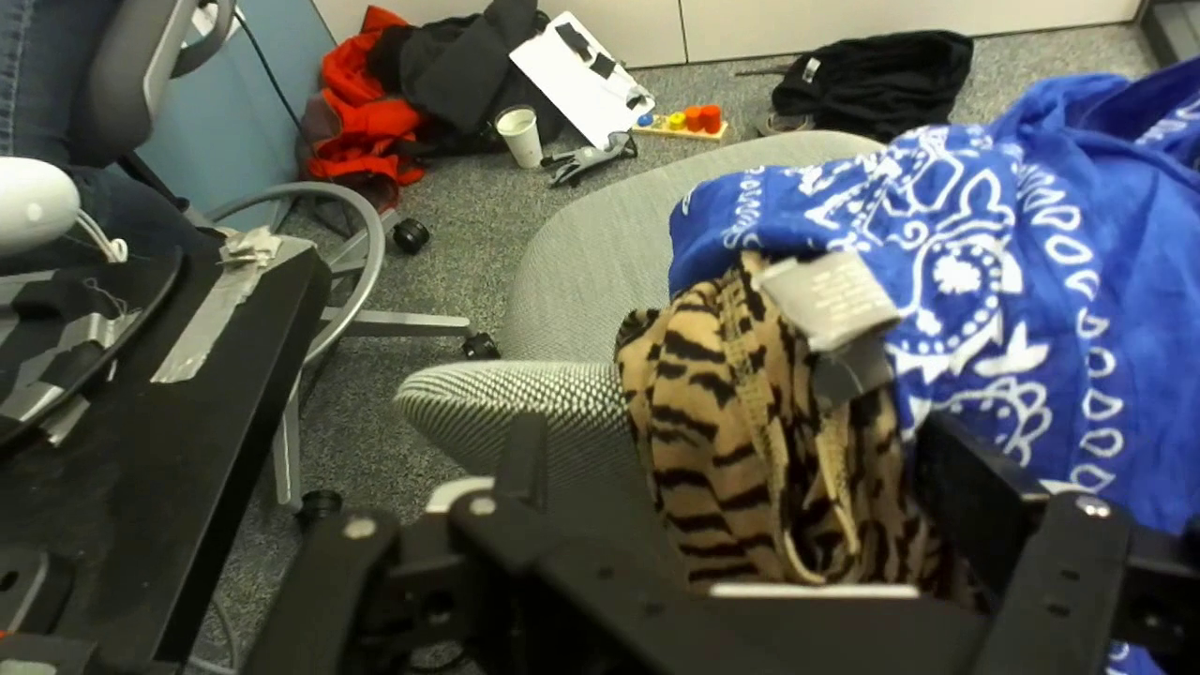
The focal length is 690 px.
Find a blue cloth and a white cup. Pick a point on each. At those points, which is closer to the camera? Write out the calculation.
Blue cloth: at (1018, 221), depth ≈ 16.5 cm
White cup: at (518, 118), depth ≈ 157.2 cm
Comparison: 16.5 < 157.2
Closer: blue cloth
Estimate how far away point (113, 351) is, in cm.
30.0
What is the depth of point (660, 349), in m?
0.183
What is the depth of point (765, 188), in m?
0.231
